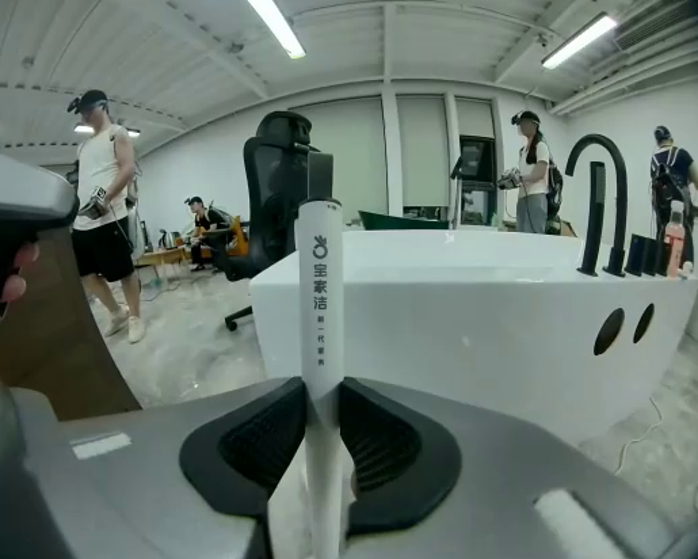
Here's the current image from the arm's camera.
Q1. Give an estimate of the distance between the point at column 313, row 99 and the white bathtub at column 473, row 318. Answer in a sentence.
A1. My estimate is 12.0 ft.

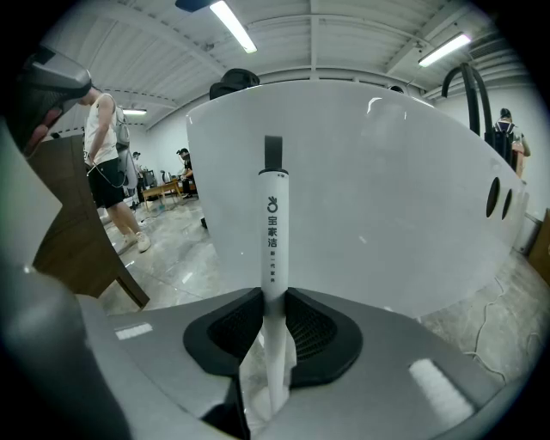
Q2. Give an estimate of the distance between the point at column 185, row 136 and the point at column 180, row 243. Answer in a sentence.
A2. My estimate is 12.1 ft.

